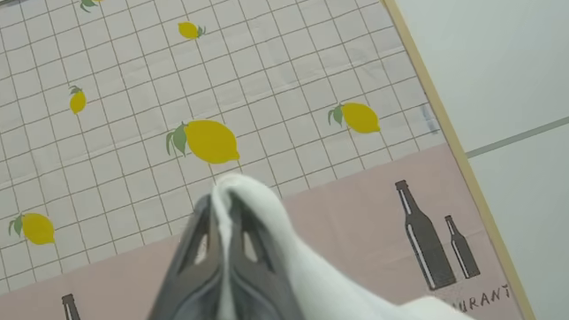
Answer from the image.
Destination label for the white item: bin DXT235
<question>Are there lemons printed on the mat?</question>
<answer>Yes, there are yellow lemons printed on it.</answer>
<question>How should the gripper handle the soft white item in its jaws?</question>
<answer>Keep a gentle but steady grip and lift it slowly so it doesn't slip or snag.</answer>
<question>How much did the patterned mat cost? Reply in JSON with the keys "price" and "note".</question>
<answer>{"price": null, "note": "The photo doesn't show what the mat cost."}</answer>
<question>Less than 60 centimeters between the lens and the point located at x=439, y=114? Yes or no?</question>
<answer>No.</answer>
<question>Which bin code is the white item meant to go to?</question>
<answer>Bin DXT235</answer>
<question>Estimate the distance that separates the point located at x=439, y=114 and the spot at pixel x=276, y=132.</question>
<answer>~27.9 centimeters</answer>
